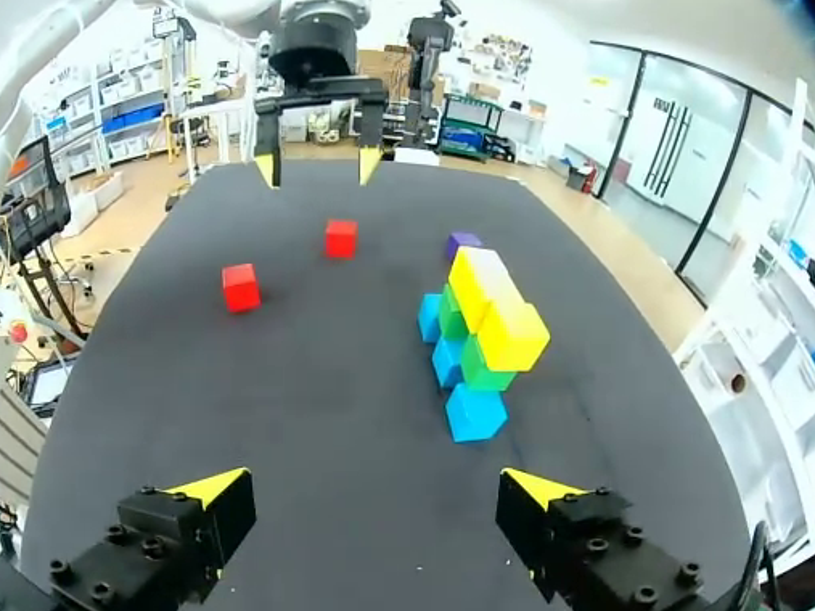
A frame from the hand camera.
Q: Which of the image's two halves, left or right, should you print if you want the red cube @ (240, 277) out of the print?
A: Right.
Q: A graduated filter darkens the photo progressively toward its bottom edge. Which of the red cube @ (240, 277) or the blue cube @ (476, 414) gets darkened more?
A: The blue cube.
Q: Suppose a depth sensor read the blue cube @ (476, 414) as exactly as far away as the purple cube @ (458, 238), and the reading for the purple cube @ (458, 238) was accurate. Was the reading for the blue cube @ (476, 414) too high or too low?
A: Too high.
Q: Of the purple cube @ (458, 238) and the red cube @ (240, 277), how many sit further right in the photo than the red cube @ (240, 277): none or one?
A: One.
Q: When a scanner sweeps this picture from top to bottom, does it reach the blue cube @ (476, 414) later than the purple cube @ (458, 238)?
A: Yes.
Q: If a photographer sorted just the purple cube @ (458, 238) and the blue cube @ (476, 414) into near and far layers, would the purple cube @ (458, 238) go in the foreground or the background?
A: The background.
